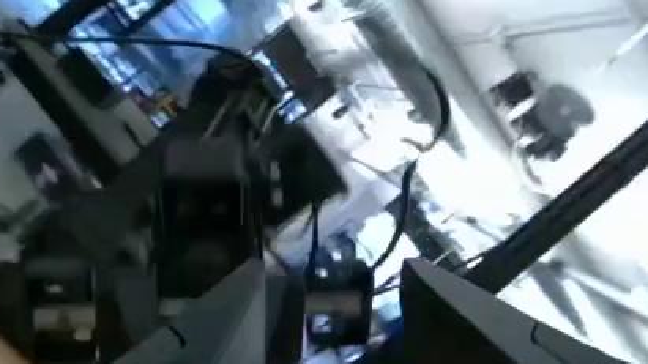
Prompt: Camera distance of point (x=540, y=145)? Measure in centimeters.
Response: 413.7 centimeters

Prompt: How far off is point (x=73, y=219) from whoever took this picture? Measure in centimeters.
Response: 52.7 centimeters

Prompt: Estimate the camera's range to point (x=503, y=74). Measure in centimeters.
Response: 413.9 centimeters

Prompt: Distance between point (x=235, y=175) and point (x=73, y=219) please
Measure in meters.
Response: 0.351 meters

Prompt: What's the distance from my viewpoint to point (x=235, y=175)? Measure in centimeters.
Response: 26.0 centimeters

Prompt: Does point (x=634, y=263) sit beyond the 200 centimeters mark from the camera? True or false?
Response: true

